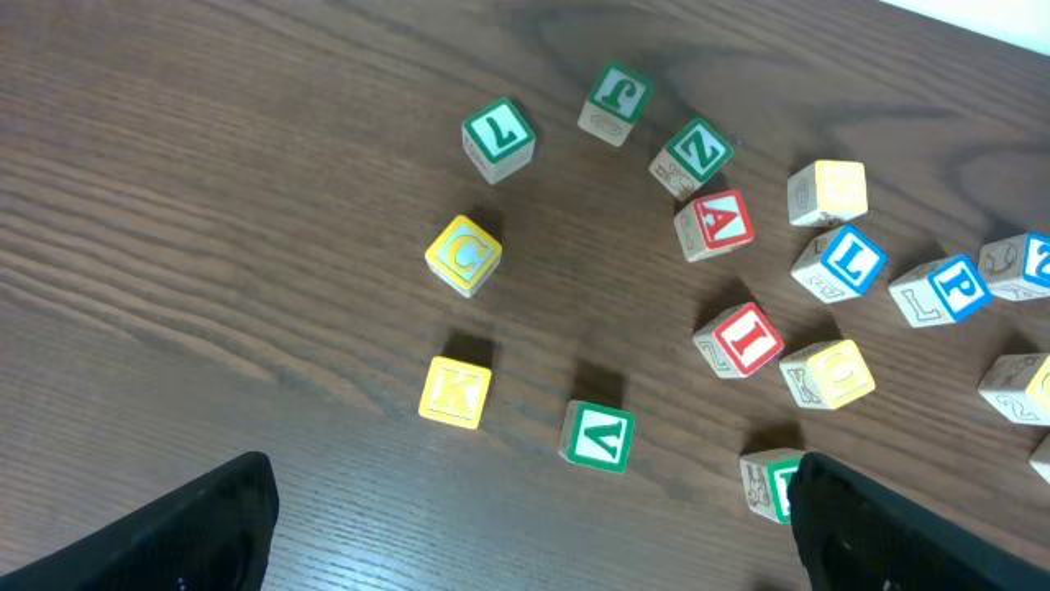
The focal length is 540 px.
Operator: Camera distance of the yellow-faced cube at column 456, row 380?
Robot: Estimated at 0.263 m.
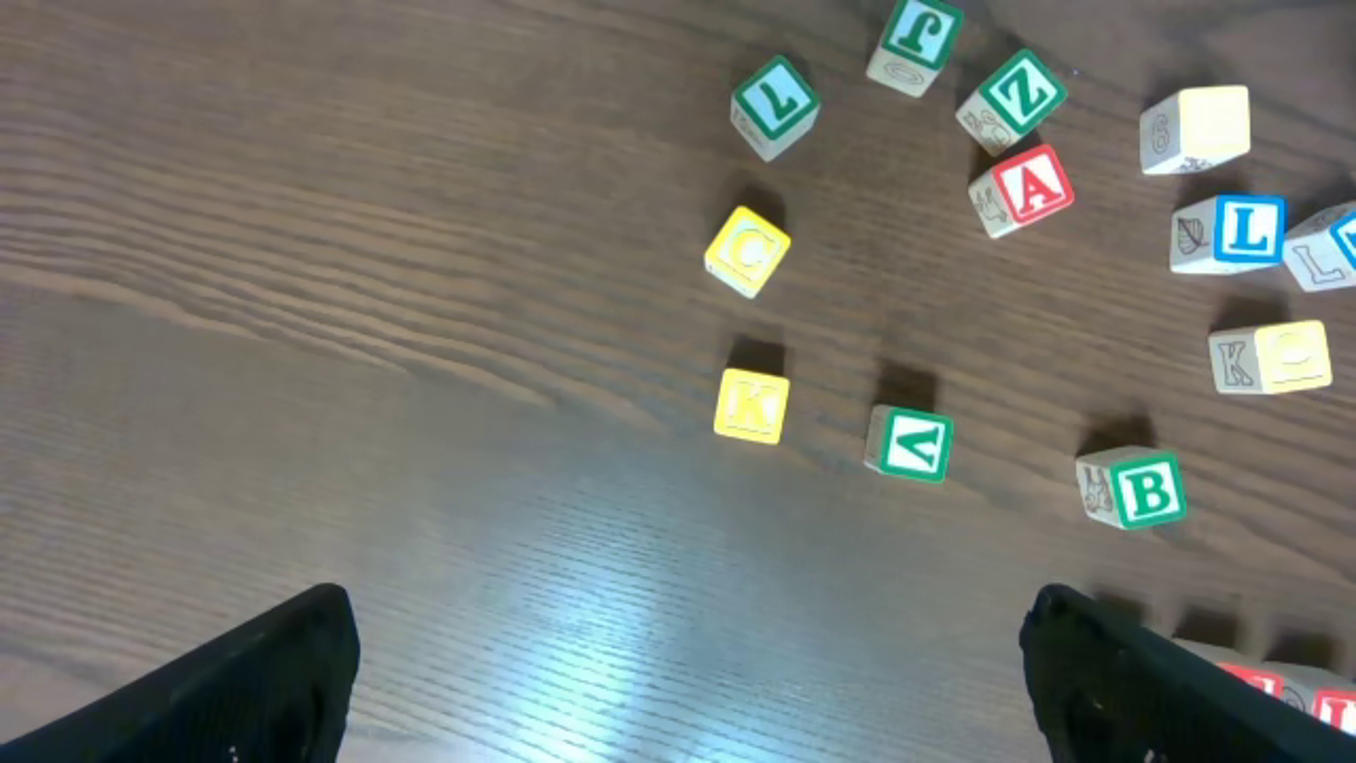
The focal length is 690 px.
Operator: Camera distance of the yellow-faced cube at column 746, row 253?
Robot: Estimated at 0.312 m.
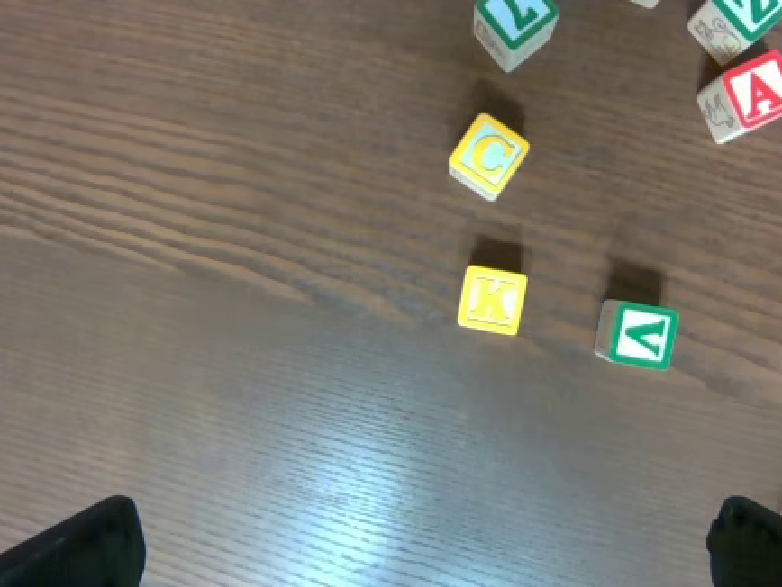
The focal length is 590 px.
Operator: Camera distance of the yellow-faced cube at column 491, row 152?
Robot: Estimated at 0.283 m.
